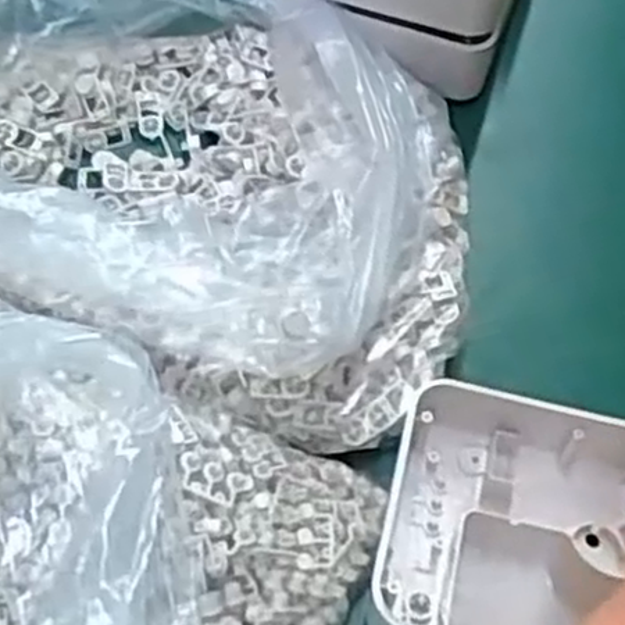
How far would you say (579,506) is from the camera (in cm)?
41.9

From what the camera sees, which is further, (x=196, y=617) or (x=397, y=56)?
(x=397, y=56)

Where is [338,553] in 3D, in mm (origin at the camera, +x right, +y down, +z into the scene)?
(10, 88, 380)

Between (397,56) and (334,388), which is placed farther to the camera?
(397,56)

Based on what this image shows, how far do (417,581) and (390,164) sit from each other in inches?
6.57

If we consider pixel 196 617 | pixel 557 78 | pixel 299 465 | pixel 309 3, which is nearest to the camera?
pixel 196 617

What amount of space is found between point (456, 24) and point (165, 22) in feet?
0.50

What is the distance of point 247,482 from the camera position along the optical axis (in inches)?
14.47

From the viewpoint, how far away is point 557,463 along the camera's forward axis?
1.386 feet

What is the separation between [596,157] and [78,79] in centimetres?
28.0

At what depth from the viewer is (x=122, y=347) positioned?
0.32 m

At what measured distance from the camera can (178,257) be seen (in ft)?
1.26

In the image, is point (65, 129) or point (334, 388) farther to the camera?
point (65, 129)

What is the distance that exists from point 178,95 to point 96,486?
0.23 m

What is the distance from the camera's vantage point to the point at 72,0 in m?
0.49

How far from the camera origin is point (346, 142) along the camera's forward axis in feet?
1.47

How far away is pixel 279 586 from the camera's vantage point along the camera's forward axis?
0.36 metres

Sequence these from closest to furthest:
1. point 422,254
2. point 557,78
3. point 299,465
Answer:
point 299,465 < point 422,254 < point 557,78

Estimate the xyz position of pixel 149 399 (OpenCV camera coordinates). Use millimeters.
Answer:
(-50, 26, 316)

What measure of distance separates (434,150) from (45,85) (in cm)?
19.1

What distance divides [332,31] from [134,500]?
25.5 centimetres

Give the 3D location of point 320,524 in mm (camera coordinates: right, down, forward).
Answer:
(3, 77, 380)

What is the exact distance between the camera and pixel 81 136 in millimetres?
488
